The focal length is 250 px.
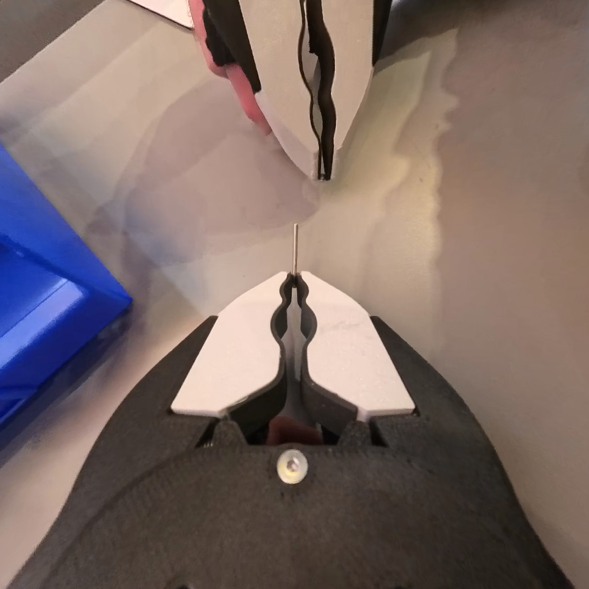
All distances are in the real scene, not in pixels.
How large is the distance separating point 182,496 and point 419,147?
0.230 meters

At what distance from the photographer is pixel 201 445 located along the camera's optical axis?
5.7cm

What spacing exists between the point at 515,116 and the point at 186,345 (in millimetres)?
268

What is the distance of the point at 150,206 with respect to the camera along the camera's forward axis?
187mm

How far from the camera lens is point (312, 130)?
0.135 m

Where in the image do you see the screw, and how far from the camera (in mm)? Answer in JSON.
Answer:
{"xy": [295, 248], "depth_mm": 147}

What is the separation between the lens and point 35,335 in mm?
111

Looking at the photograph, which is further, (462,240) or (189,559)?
(462,240)

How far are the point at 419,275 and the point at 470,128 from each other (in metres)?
0.125

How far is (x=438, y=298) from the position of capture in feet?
0.498

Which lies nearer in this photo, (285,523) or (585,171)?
(285,523)

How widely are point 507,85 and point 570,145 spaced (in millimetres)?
67

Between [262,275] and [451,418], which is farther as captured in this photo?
[262,275]

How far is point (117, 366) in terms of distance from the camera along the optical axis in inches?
6.13

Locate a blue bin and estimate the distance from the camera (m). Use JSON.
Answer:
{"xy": [48, 302], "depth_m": 0.114}

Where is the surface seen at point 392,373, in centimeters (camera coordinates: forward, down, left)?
(7.2, 2.3, -2.9)

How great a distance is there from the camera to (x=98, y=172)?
19.9 centimetres

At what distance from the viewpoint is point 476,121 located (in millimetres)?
184

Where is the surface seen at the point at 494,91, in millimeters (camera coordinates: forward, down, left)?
(191, -157, -154)
